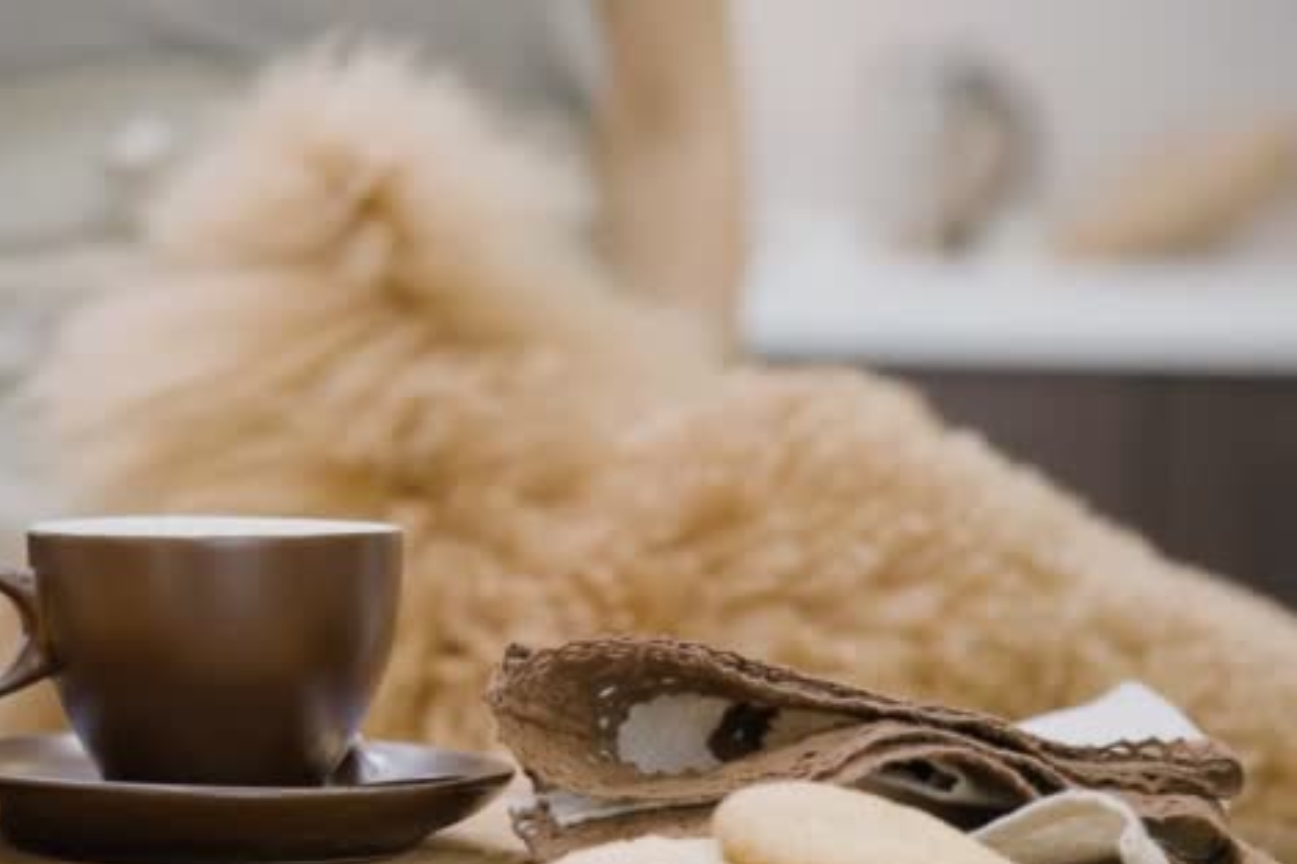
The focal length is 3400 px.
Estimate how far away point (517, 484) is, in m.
1.172
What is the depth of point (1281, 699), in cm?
109.2
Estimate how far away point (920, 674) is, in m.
1.102
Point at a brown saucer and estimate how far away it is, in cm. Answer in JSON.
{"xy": [227, 818], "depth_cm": 81.4}
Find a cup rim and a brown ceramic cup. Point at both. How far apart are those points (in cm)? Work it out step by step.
Cup rim: pixel (205, 528), depth ≈ 90.1 cm
Brown ceramic cup: pixel (194, 639), depth ≈ 83.0 cm
Difference in the image plane ≈ 2.6 cm
Depth difference = 90.1 − 83.0 = 7.1 cm
Straight-line distance = √(difference in the image plane² + depth difference²) = √(2.6² + 7.1²) = 7.6 cm
